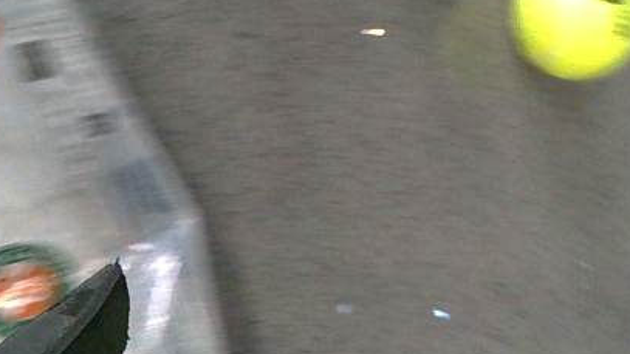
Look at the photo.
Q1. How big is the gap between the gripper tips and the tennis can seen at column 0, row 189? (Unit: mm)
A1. About 160 millimeters.

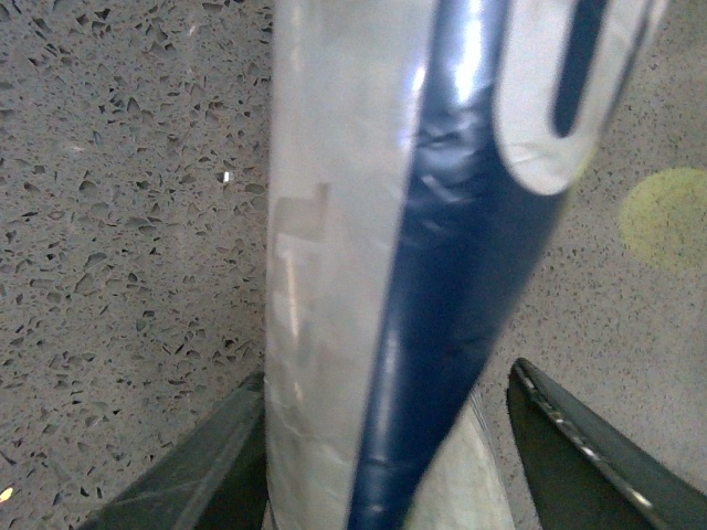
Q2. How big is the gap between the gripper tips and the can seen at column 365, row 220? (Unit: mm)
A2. About 44 millimeters.

